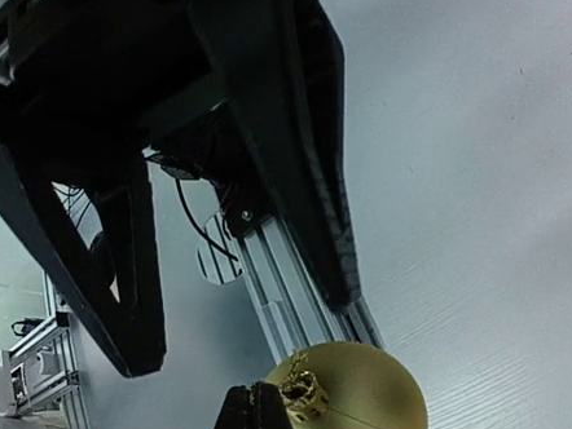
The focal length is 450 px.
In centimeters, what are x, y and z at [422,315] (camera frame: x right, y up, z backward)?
(13.6, -10.2, -42.3)

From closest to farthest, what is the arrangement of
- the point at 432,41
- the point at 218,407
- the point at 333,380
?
the point at 333,380
the point at 432,41
the point at 218,407

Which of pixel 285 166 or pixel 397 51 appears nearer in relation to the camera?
pixel 285 166

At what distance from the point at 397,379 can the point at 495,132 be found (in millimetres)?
367

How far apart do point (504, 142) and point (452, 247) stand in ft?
0.39

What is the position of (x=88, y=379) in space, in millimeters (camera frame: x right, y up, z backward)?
(-343, -298, -700)

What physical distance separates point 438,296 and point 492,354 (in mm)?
80

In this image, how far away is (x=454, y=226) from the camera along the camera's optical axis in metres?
0.42

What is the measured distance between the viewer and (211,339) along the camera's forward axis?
0.56 meters

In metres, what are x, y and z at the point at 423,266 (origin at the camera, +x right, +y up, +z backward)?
(0.139, -0.054, -0.434)

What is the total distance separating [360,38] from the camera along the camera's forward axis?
1.764 feet

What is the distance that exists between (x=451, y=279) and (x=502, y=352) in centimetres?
8.9

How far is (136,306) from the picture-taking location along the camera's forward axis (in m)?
0.12

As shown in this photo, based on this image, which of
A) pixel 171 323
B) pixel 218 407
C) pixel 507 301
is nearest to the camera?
pixel 507 301

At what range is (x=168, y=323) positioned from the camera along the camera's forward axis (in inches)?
24.11

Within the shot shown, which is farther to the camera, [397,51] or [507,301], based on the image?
[397,51]

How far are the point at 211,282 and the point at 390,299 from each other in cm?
24.4

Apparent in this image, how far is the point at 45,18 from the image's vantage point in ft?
0.28

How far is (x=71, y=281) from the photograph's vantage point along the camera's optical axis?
97 millimetres

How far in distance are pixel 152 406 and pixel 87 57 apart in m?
0.61

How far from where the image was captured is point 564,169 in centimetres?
36.8

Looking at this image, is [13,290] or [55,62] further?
[13,290]

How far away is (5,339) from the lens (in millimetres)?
1951
